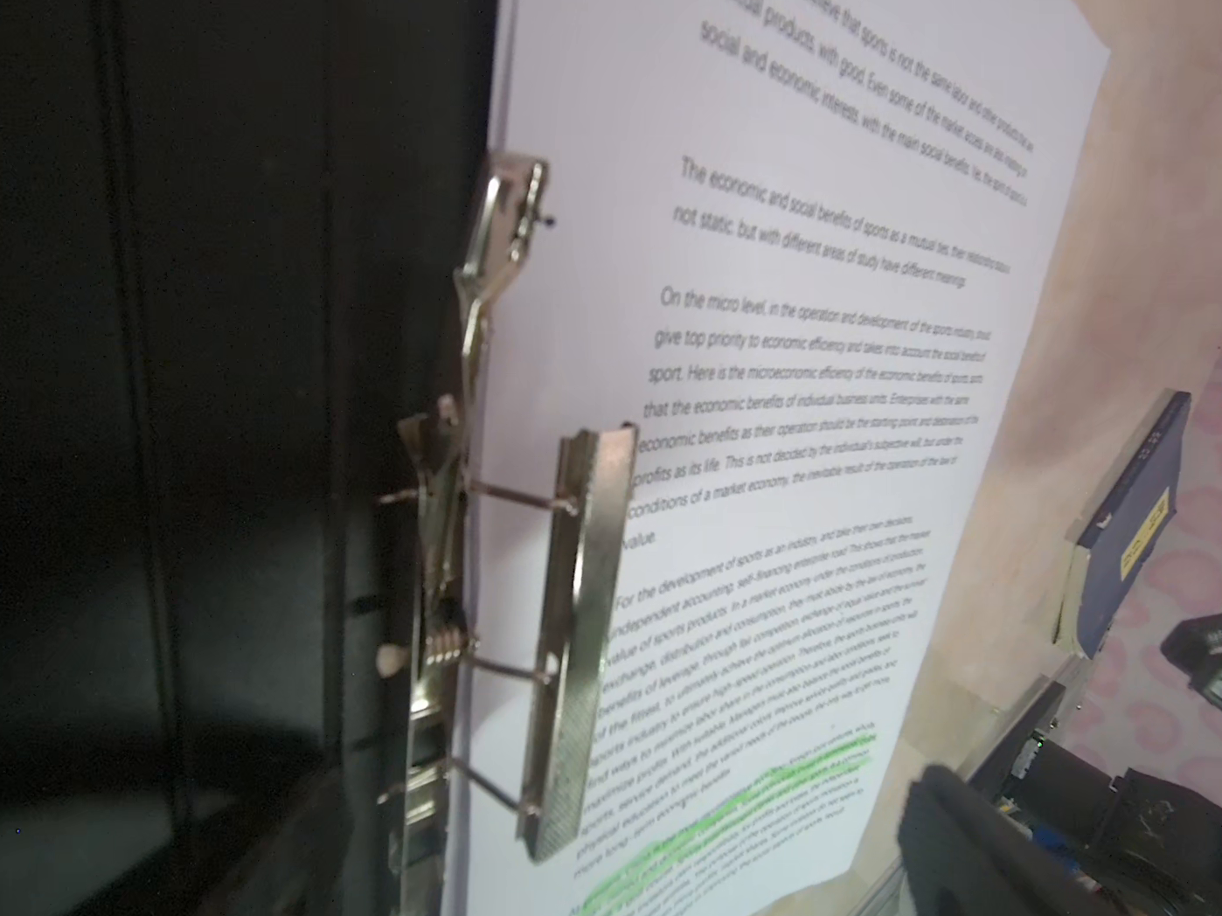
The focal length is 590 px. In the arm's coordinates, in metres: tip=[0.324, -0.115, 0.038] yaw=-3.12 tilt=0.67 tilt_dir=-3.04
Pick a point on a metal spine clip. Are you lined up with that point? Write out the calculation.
Metal spine clip: at (433, 440)
Going straight down, the gripper lands at: (522, 685)
Gap right in the picture ≈ -0.013 m
Gap up in the picture ≈ 0.053 m
Picture right, in the arm's axes = (cos(yaw), sin(yaw)) = (cos(-3.12), sin(-3.12)) = (-1.000, -0.022)
Picture up, in the arm's axes = (-sin(yaw), cos(yaw)) = (0.022, -1.000)
Move = gap right × picture right + gap up × picture up = -0.013 × (-1.000, -0.022) + 0.053 × (0.022, -1.000) = (0.014, -0.053) m
New position = tip + move = (0.324, -0.115) + (0.014, -0.053) = (0.338, -0.168) m
Distance to move = √(0.014² + (-0.053)²) = 0.055 m
Lined up (within 0.02 m)? 0.055 ≥ 0.02, so no
